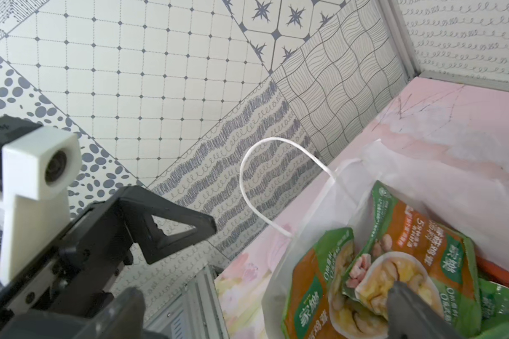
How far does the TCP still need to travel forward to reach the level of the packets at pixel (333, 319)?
110mm

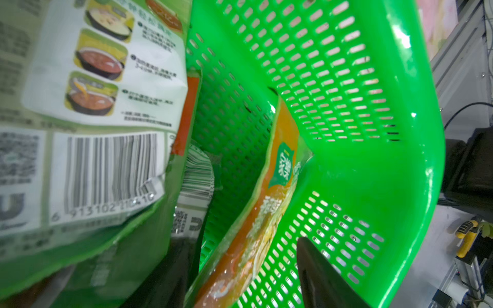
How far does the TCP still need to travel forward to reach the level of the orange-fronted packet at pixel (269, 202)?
7mm

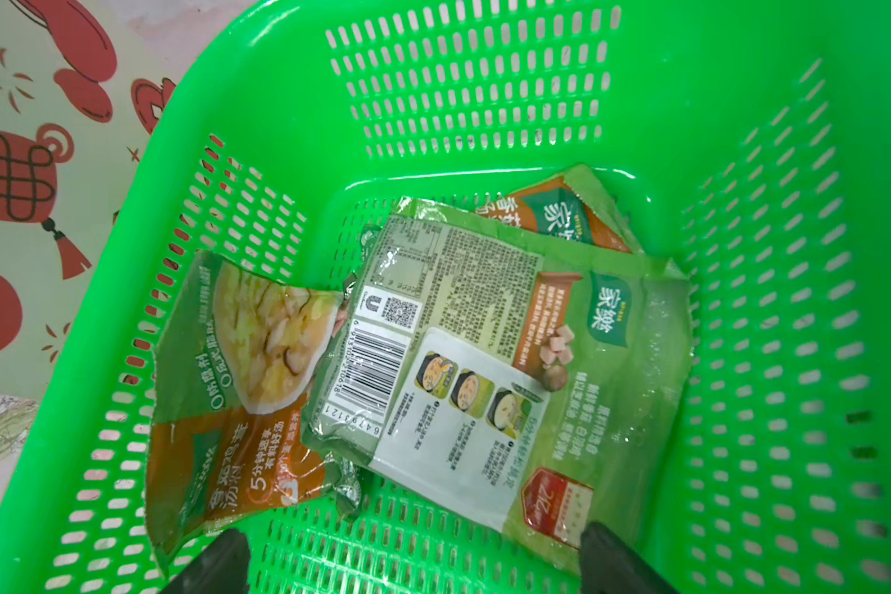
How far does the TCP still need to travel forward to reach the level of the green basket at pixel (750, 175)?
77mm

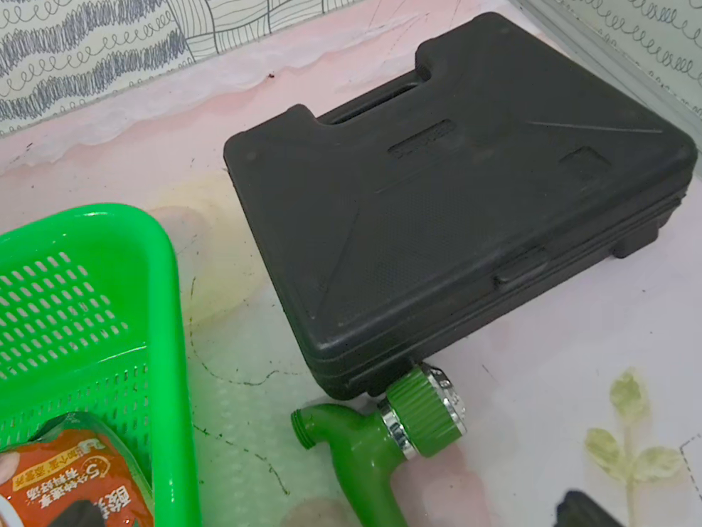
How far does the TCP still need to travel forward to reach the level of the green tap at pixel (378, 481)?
95mm

